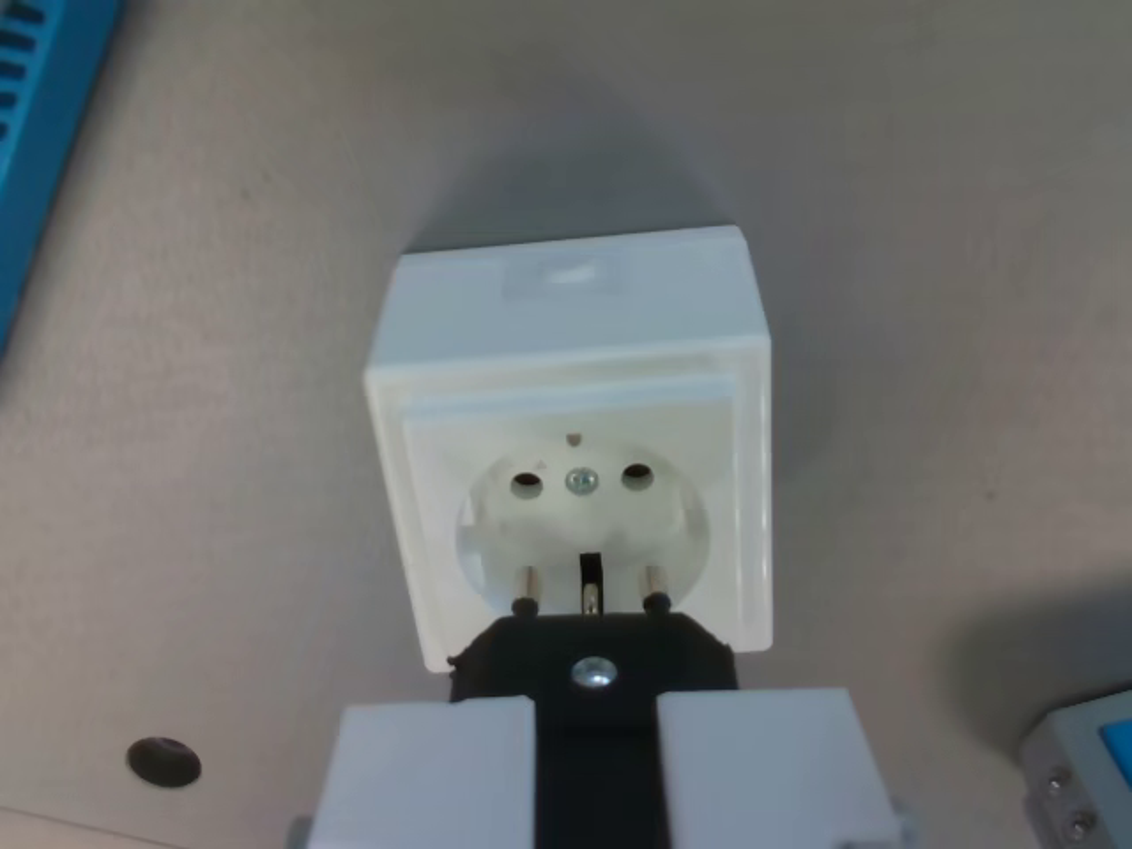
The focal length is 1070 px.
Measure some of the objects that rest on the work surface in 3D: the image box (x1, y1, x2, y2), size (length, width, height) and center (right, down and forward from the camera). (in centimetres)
1. white power socket: [366, 226, 773, 672]; [5.9, 5.7, 4.9]; [0.2, 0.1, 18.7] cm

